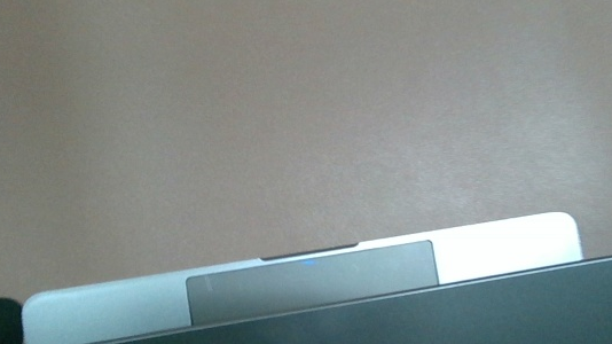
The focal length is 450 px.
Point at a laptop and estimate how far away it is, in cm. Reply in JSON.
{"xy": [92, 313], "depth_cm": 23.4}
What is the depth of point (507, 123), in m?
0.263
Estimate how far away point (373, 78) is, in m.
0.261
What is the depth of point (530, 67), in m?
0.267
